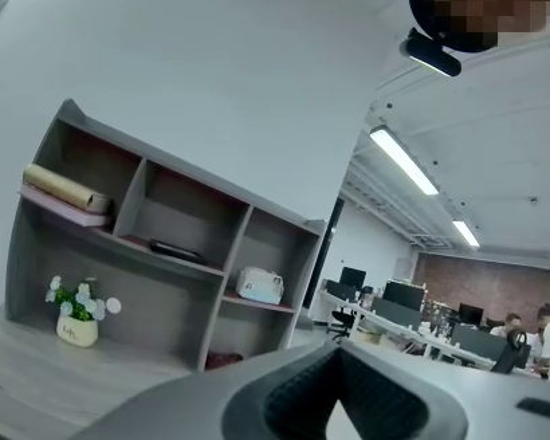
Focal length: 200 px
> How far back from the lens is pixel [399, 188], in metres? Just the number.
2.78
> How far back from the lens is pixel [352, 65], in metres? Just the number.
0.86
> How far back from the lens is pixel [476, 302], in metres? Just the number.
2.58
